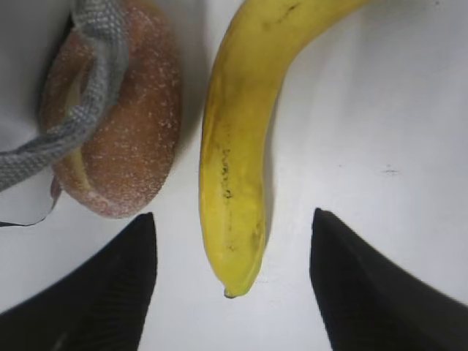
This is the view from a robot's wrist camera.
Counting only the direction the gripper points, the bread is ahead of the jaw tips by 0.06 m.
Counting only the direction the gripper points, the banana is ahead of the jaw tips by 0.07 m.
In the end effector frame, the vertical misalignment between the approach axis and the banana is 0.06 m up.
The left/right displacement of the bread relative to the tool tip is 0.05 m left.
In the photo, the banana is found to the right of the gripper.
